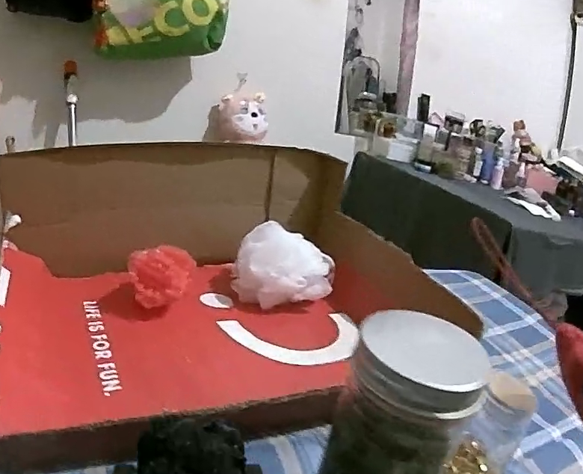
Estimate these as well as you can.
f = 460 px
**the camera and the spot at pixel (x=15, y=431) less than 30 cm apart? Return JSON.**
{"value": true}

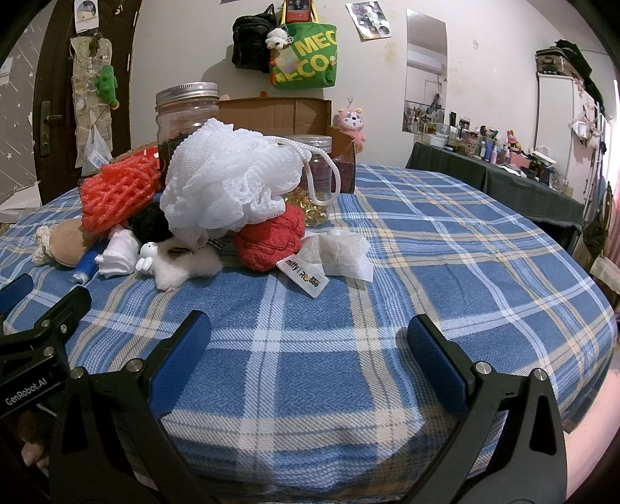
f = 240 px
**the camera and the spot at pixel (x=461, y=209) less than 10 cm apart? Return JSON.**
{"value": false}

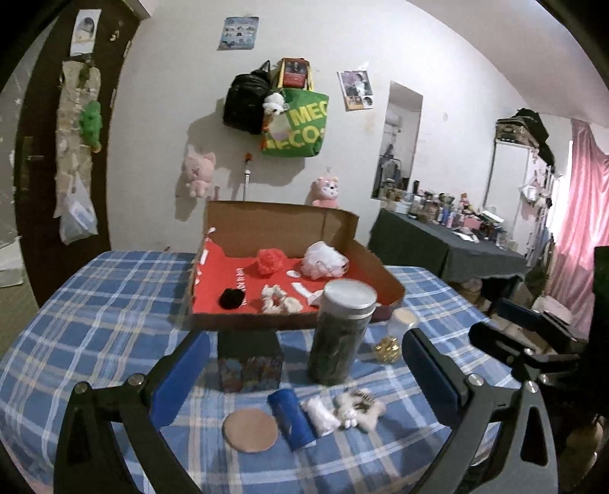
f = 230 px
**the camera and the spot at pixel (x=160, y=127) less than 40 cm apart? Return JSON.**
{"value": false}

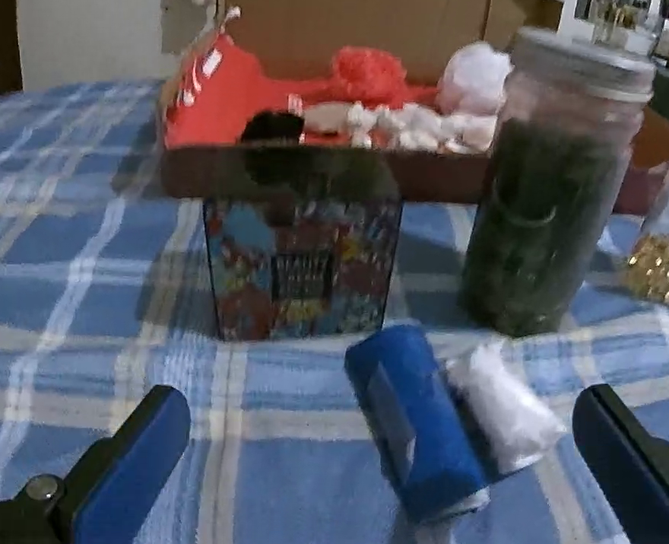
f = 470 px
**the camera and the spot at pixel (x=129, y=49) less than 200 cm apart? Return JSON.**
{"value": true}

